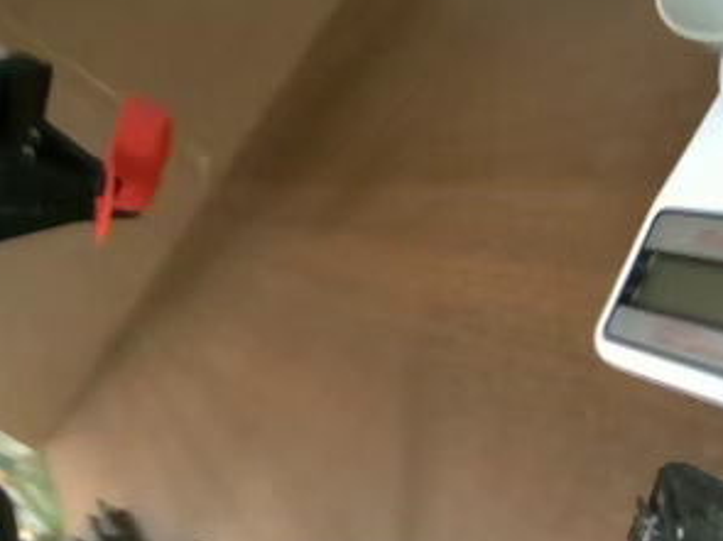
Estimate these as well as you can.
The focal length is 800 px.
Input: What distance separates the spot at pixel (x=89, y=197) from the camera? A rough figure will do. Tell me briefly.
Output: I'd estimate 37 cm.
Input: Distance between the spot at pixel (x=498, y=414) and the spot at pixel (x=69, y=52) please
A rough figure will do. Tell me briefly.
Output: Roughly 73 cm in a straight line.
Input: In terms of distance from the camera, does the spot at pixel (x=498, y=414) exceed the spot at pixel (x=69, y=52)?
Output: no
Input: The spot at pixel (x=719, y=152) or the spot at pixel (x=234, y=451): which one is farther away from the camera? Tell me briefly.
Output: The spot at pixel (x=234, y=451) is more distant.
Input: How far away does the spot at pixel (x=23, y=113) sit from the point where this was shot? A rough figure will do. Tell me briefly.
Output: 38 cm, roughly.
Input: Depth of the spot at pixel (x=405, y=461) from the viewer? A rough figure will do. Tell me briefly.
Output: The spot at pixel (x=405, y=461) sits about 39 cm away.
